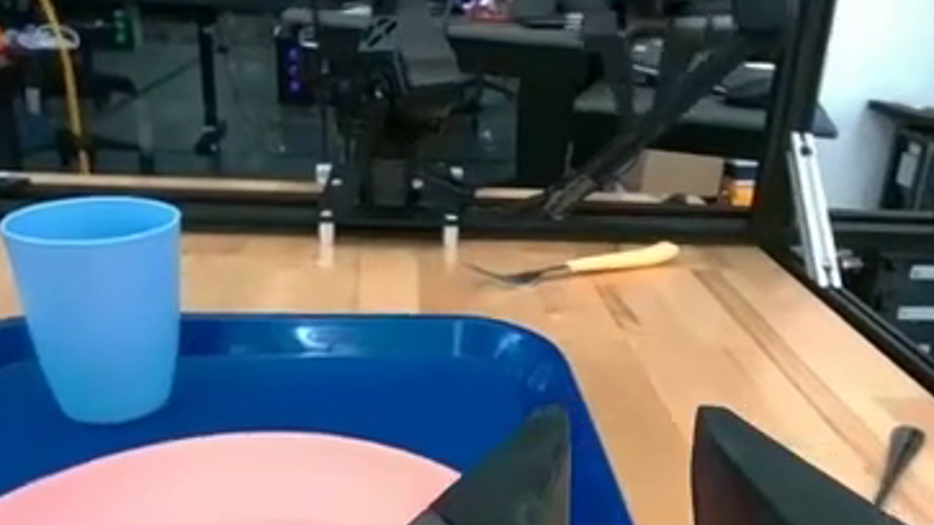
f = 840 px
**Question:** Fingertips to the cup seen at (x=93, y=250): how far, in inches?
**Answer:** About 14.4 inches

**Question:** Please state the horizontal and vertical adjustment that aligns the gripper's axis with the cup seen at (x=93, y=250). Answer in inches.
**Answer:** 9.0 inches to the left, then 2.3 inches down

